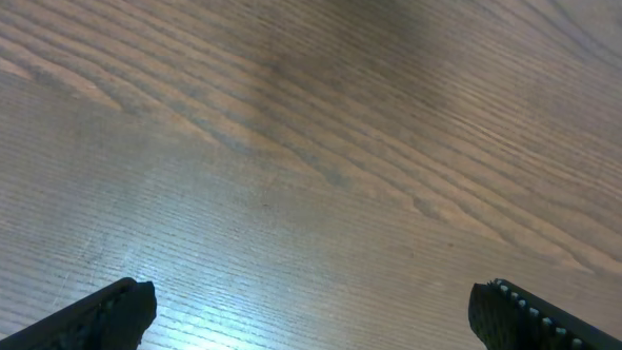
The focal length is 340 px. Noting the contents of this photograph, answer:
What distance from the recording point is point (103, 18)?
0.24m

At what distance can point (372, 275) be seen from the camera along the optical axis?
287 millimetres

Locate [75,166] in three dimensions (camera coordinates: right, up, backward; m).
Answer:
(-0.168, 0.006, -0.244)

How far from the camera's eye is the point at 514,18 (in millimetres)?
306

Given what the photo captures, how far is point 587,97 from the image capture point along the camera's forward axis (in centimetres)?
32.3

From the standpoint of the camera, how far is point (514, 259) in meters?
0.31

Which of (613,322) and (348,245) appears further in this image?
(613,322)

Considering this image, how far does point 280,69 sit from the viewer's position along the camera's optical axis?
0.882ft

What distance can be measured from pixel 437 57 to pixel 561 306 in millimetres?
266

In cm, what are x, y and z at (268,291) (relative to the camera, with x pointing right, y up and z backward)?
(-3.3, -9.3, -27.2)

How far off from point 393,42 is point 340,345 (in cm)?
25.7

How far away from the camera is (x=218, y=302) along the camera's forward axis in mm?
265

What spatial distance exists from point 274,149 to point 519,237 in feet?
0.79

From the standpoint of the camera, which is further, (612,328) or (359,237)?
(612,328)

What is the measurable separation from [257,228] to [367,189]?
0.10 meters

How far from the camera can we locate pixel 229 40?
26.1 centimetres

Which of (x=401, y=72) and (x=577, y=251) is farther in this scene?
(x=577, y=251)

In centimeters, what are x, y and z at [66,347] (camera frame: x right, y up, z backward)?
(-4.6, -3.2, -6.4)

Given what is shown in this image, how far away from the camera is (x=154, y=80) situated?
0.828 feet

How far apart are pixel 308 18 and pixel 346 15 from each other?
0.03m

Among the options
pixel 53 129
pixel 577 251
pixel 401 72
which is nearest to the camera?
pixel 53 129

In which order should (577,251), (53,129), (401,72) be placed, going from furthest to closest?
(577,251), (401,72), (53,129)

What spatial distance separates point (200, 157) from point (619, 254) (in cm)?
41.1
